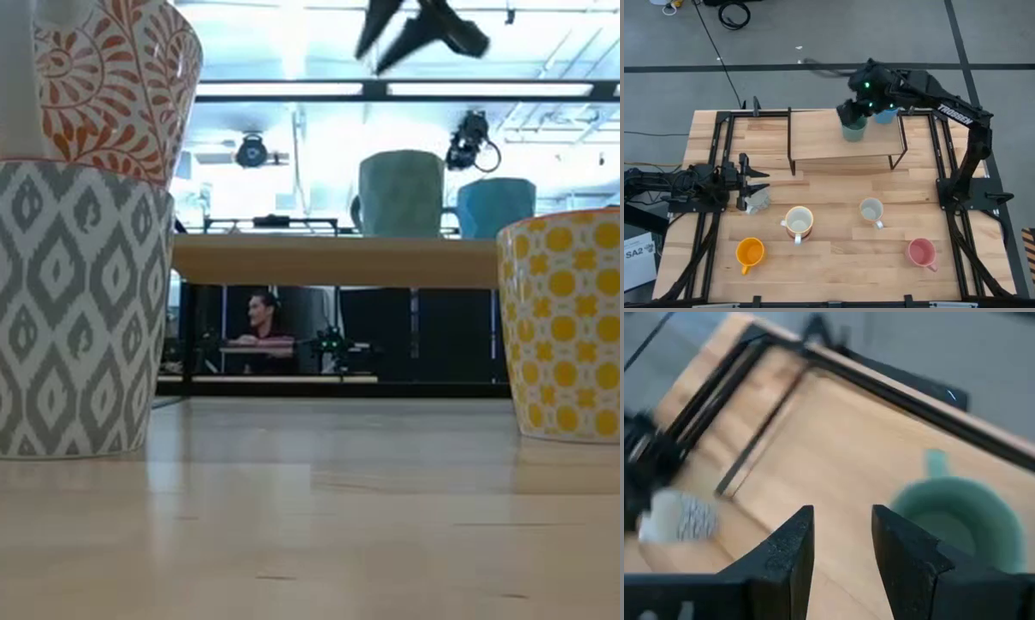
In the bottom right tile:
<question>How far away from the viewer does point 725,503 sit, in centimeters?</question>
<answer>53 cm</answer>
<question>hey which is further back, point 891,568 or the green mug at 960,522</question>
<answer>the green mug at 960,522</answer>
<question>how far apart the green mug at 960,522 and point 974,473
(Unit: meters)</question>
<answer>0.05 m</answer>
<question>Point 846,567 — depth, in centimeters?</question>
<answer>29 cm</answer>
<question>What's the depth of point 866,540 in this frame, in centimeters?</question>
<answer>29 cm</answer>
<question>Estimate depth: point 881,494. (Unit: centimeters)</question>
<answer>30 cm</answer>
